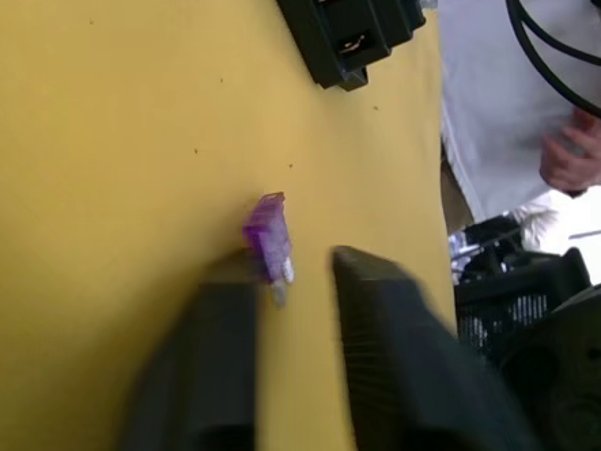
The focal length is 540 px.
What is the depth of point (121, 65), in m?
0.088
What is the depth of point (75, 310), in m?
0.069
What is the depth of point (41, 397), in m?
0.062
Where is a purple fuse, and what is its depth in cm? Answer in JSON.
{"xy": [269, 235], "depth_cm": 9.7}
